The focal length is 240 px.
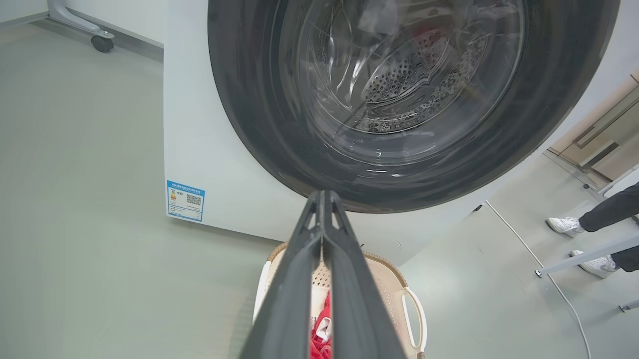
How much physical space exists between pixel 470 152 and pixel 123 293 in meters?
0.629

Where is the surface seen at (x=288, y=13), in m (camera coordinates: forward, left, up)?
(0.291, 0.039, 0.215)

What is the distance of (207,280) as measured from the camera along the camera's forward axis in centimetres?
46.5

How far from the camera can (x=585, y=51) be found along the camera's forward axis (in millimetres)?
287

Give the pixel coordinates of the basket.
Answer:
[394,289]

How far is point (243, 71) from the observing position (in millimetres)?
322

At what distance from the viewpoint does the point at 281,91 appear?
0.355 meters

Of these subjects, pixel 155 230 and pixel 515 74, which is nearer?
pixel 515 74

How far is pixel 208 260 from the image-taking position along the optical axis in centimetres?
49.3

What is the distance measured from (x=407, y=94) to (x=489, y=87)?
0.119 metres

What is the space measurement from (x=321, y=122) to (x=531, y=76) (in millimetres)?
305

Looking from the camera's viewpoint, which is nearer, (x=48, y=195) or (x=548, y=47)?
(x=548, y=47)

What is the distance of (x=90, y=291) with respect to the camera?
1.217 ft

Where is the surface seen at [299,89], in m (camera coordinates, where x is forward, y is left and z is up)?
(0.366, 0.031, 0.151)

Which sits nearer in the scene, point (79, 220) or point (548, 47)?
point (548, 47)

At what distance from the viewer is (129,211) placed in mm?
470

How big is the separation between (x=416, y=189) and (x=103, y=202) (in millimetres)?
598

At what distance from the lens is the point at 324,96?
1.277 ft
